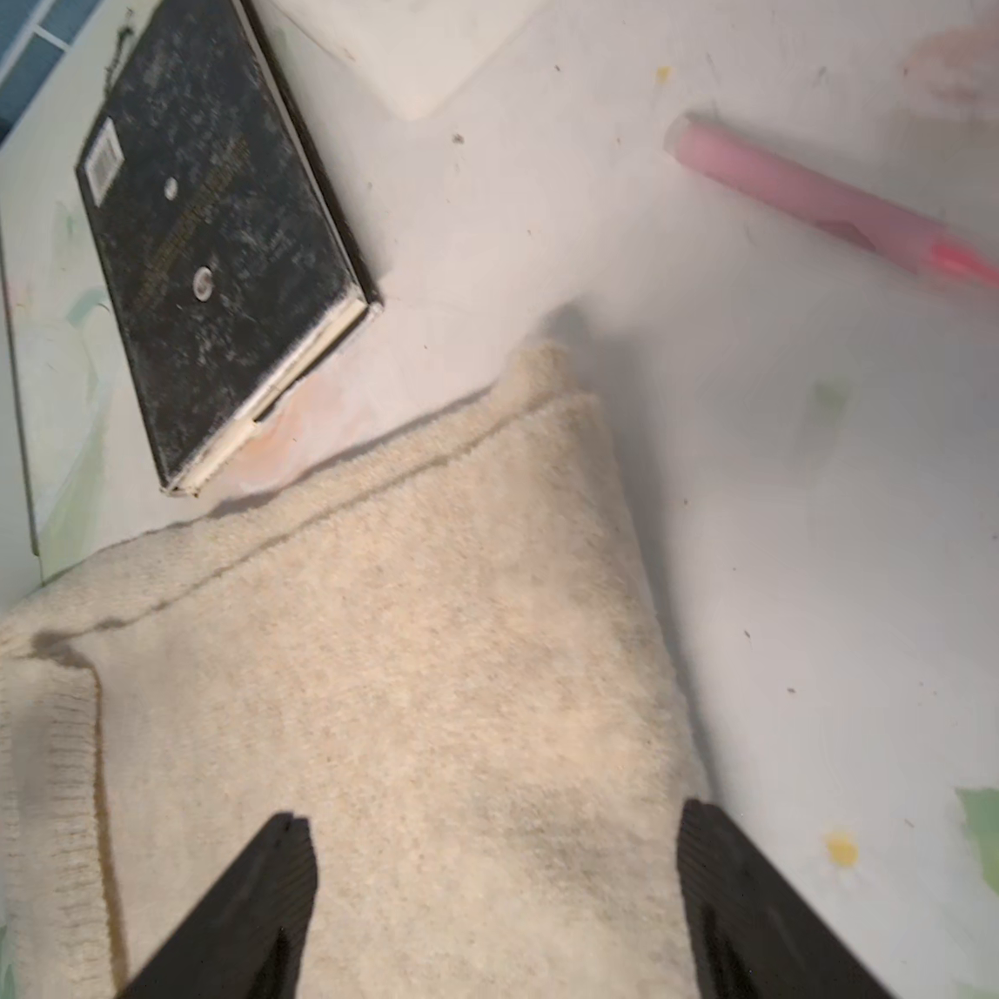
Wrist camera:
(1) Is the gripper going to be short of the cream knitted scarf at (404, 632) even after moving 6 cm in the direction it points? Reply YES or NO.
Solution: YES.
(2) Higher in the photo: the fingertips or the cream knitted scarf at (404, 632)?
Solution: The cream knitted scarf at (404, 632).
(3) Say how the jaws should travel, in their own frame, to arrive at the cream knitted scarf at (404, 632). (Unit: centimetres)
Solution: 2.9 cm left, 5.2 cm down and 11.1 cm forward.
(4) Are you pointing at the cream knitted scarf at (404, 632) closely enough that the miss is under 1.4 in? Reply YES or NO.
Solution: NO.
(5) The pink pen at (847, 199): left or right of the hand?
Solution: Right.
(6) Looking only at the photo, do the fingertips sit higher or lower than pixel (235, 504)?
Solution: Lower.
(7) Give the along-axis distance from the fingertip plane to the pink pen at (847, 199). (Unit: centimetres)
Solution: Approx. 11.8 cm.
